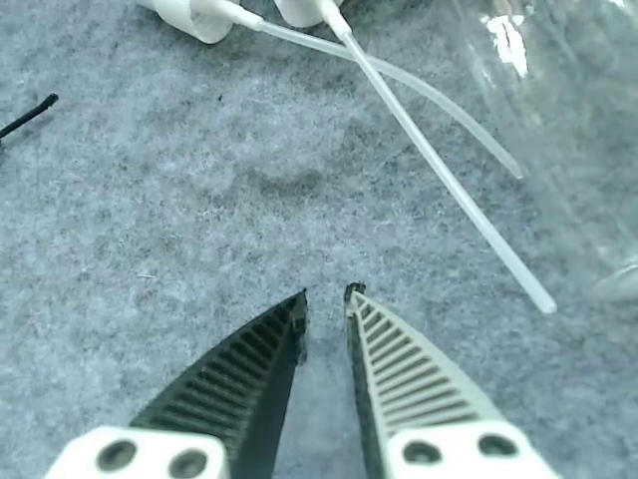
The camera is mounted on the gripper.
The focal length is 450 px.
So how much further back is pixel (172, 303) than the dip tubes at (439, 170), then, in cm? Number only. 3.2
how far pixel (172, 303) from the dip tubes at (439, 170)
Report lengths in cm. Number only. 9.7
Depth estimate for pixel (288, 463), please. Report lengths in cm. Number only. 13.9
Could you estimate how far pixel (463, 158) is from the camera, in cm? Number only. 13.0
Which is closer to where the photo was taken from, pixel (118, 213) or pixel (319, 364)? pixel (319, 364)
